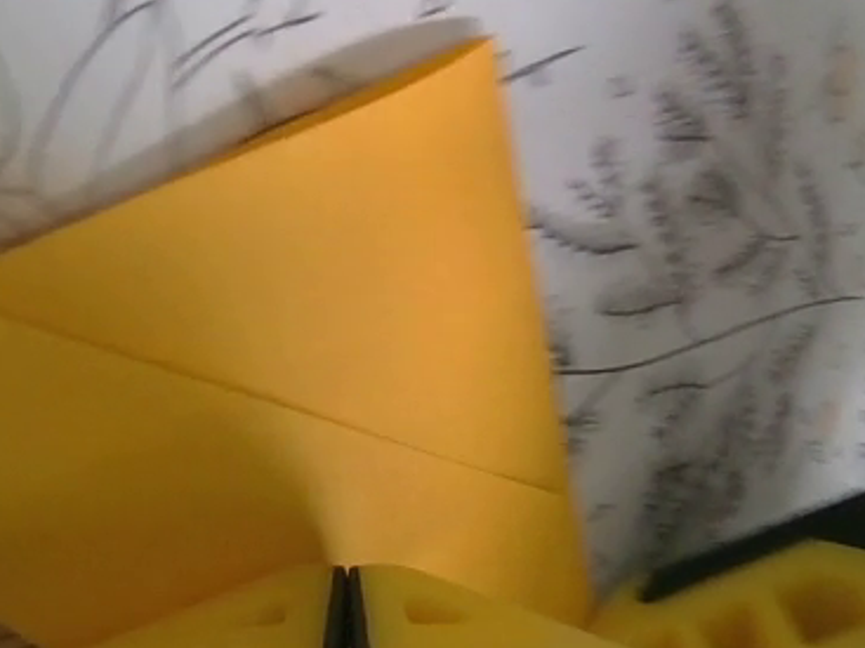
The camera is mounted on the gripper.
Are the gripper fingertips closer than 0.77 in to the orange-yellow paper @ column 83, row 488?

no

